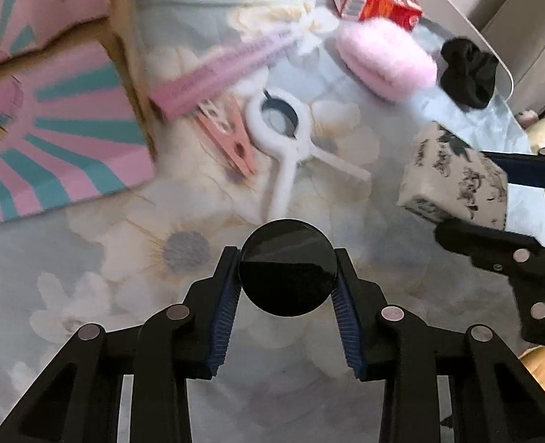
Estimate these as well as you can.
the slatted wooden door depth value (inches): Not visible
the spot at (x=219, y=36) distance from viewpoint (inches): 9.1
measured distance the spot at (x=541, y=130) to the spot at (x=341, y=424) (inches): 24.2
